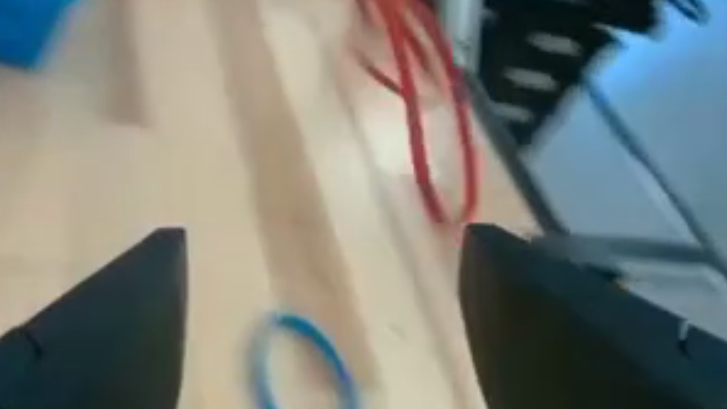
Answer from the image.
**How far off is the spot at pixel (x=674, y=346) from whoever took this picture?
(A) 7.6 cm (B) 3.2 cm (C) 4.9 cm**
A

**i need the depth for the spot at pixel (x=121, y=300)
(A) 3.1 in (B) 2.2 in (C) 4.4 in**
A

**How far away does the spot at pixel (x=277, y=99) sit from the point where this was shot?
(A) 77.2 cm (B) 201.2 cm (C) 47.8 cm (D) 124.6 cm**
C

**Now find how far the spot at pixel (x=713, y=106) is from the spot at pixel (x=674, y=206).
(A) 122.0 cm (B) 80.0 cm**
B

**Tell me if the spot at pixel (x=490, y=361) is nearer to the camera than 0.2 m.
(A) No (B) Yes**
B

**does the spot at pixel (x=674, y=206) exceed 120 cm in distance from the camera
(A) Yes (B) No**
A

